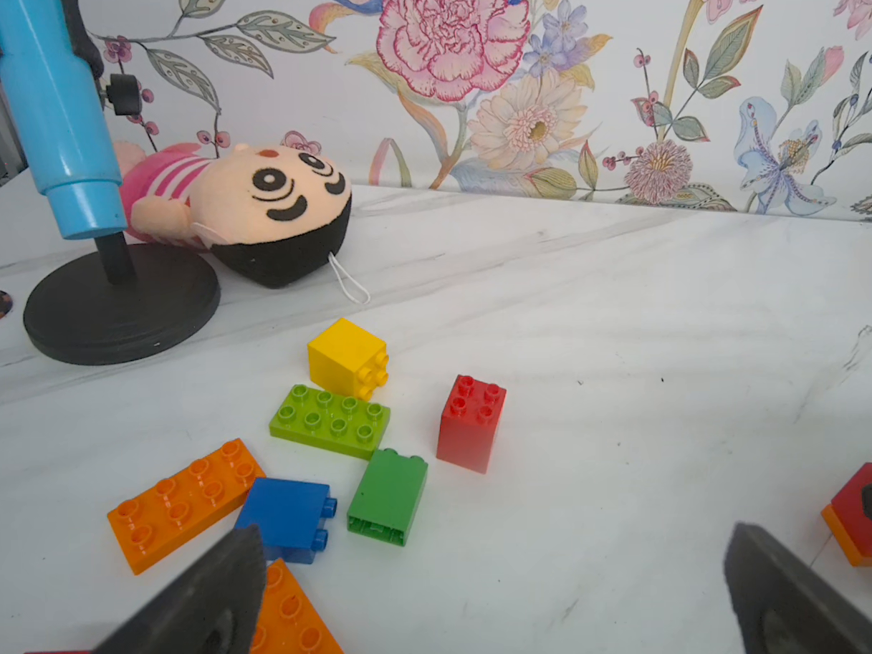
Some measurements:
Operator: Is the separation between the green brick at (324, 420) and the tool tip below 50 cm? Reply YES or NO.
Robot: YES
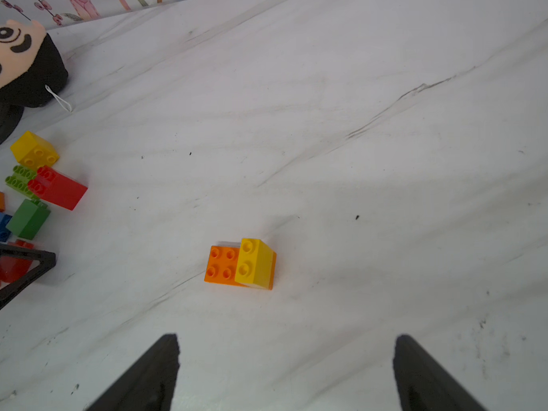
Operator: Is the separation between the small yellow lego brick at (34, 151) and the tool tip below 70 cm? Reply YES or NO.
Robot: YES
